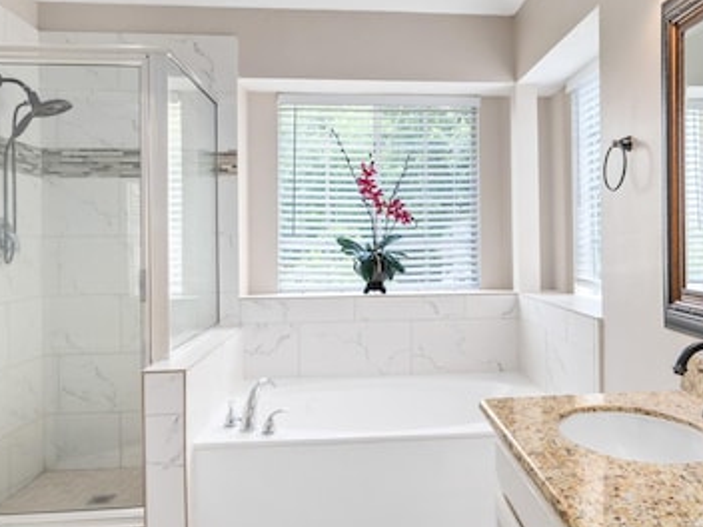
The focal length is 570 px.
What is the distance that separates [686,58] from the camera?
1468 mm

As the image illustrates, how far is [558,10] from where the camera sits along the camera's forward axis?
7.84 feet

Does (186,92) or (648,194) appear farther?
(186,92)

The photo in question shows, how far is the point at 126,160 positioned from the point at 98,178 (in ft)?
0.90

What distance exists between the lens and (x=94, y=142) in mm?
2703

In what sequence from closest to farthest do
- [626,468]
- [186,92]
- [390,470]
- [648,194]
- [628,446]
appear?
[626,468], [628,446], [648,194], [390,470], [186,92]

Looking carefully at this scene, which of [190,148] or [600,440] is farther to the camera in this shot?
[190,148]

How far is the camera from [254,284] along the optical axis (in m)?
3.43

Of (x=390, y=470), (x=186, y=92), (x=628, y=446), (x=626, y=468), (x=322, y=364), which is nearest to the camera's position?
(x=626, y=468)

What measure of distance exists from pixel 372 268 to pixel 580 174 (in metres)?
1.28

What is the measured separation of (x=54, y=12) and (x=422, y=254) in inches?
91.9

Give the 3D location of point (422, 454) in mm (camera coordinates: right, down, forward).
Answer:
(288, 738, 2208)

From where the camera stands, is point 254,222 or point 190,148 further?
point 254,222

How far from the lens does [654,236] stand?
1681 millimetres

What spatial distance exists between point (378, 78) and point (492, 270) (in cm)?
132

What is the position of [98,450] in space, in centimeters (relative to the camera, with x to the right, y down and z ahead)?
(-113, 85, 278)

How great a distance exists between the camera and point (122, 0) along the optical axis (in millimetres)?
3025

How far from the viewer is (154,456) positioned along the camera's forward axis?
219cm

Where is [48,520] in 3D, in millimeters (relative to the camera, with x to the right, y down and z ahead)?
(-1159, 997, 2409)

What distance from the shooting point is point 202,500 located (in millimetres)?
2251

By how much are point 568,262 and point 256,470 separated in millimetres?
1979

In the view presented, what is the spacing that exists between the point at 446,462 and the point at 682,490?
1383 mm

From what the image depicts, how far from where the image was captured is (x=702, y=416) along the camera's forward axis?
1.23 metres
